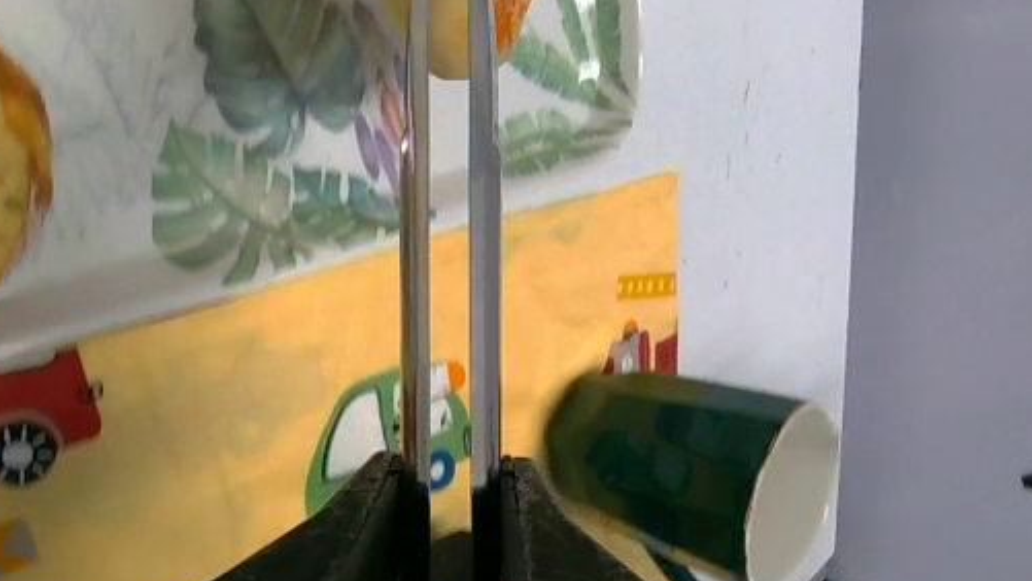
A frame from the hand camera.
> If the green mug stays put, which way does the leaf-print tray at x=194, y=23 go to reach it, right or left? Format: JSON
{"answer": "right"}
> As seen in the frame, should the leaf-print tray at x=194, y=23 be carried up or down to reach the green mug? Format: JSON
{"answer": "down"}
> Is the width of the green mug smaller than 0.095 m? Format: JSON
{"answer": false}
